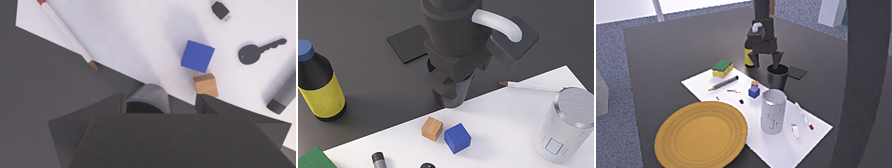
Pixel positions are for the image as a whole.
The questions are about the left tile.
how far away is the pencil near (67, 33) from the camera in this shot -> 240 mm
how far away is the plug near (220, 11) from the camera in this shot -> 201 mm
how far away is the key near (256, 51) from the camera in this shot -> 211 mm
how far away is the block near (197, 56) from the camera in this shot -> 198 mm
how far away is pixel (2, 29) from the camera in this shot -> 268 mm
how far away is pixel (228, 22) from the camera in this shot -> 209 mm
